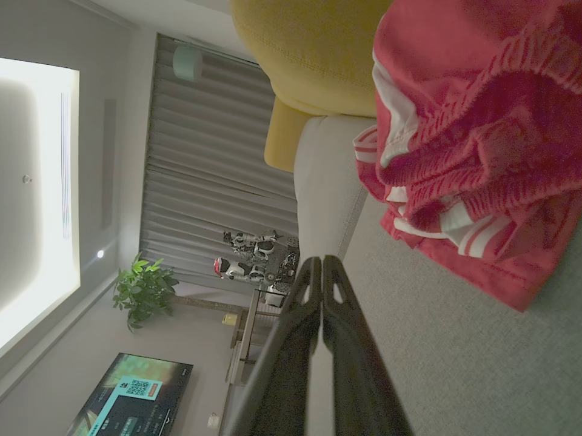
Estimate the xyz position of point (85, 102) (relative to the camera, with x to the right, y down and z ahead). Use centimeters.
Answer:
(-195.1, -109.9, 306.1)

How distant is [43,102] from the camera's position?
2.539 meters

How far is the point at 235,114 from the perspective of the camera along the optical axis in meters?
3.733

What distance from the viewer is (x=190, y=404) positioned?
2.628 m

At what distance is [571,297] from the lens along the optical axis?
0.395ft

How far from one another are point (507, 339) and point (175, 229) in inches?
173.59

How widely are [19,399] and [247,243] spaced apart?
247.1 cm

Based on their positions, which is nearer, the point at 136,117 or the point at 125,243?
the point at 136,117

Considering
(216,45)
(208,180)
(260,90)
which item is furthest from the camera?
(208,180)

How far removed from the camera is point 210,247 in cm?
427.6

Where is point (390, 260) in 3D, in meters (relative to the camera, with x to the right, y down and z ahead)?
(0.100, 0.043, 0.288)

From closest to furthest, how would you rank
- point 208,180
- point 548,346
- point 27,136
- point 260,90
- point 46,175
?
point 548,346 < point 27,136 < point 46,175 < point 260,90 < point 208,180

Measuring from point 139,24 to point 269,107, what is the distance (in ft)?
5.062

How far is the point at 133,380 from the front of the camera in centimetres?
271.7

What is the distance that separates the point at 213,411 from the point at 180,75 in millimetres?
3178

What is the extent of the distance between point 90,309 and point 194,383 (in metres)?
1.636

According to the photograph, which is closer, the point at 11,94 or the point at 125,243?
the point at 11,94

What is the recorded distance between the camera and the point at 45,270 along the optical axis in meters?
2.930

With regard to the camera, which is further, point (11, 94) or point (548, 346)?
point (11, 94)

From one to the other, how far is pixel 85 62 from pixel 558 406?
376.5 cm

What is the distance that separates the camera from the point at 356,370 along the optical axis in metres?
0.060

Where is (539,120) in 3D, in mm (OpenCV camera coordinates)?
(100, -40, 113)

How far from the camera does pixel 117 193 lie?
3999 mm
